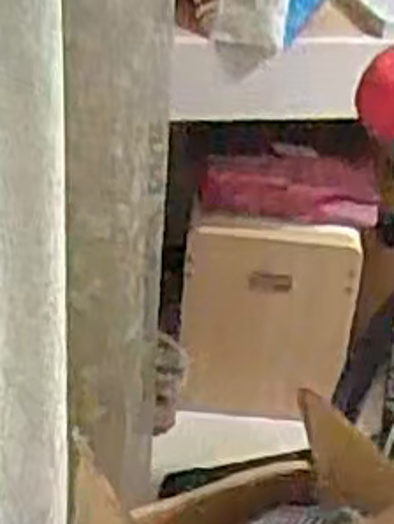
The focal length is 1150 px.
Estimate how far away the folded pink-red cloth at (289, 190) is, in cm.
186.8
